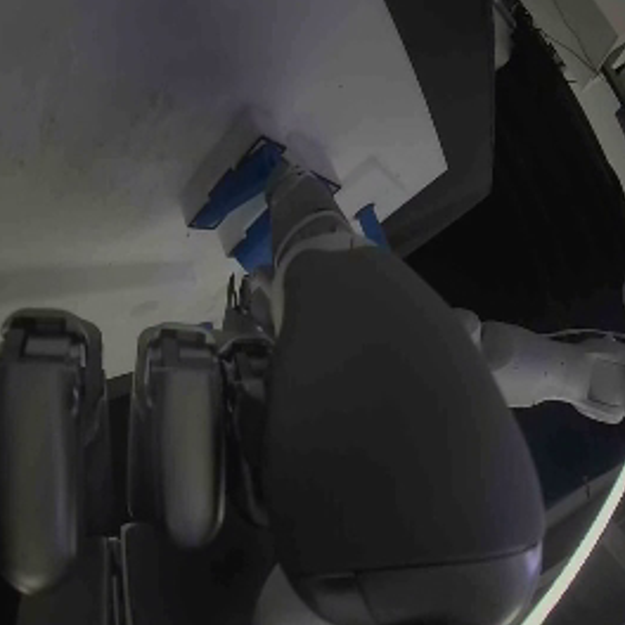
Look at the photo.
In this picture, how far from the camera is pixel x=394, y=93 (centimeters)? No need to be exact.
16 centimeters.
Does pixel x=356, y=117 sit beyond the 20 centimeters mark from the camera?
No.
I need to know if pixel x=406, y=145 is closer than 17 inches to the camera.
Yes.
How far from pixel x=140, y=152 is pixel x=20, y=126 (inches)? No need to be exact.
2 inches.
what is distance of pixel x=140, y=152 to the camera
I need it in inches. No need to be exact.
4 inches.
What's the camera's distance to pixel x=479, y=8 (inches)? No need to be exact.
5 inches.
